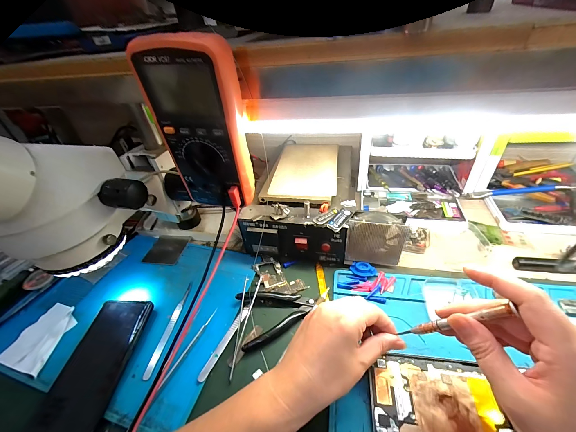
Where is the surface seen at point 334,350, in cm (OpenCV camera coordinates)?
(4.0, 11.9, 22.1)

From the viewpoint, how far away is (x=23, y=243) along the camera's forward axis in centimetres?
23.5

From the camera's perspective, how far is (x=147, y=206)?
34.3cm

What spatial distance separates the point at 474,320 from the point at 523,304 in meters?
0.034

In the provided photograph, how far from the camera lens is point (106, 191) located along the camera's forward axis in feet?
0.812

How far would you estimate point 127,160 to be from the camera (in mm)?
360

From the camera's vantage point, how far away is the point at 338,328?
229 millimetres

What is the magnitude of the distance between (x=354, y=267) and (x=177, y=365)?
0.267m

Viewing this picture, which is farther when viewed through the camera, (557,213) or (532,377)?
(557,213)

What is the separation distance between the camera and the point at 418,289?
1.150 feet

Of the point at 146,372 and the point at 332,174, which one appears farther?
the point at 332,174

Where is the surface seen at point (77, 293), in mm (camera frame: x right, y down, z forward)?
(-326, 120, 391)

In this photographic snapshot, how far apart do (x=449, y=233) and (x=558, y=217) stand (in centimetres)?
17.8

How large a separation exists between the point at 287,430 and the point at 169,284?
10.79 inches

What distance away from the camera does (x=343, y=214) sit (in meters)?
0.353

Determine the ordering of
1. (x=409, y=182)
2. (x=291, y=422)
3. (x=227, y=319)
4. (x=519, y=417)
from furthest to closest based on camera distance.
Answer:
(x=409, y=182) → (x=227, y=319) → (x=291, y=422) → (x=519, y=417)

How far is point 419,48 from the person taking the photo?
0.687 feet

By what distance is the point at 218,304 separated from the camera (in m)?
0.361

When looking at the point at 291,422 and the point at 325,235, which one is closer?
the point at 291,422

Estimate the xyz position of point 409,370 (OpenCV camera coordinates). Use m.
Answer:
(0.132, 0.168, 0.273)

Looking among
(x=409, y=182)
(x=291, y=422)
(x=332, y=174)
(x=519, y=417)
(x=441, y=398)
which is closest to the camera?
(x=519, y=417)

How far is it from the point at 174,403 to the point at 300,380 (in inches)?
6.22

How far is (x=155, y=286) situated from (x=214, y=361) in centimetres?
16.0
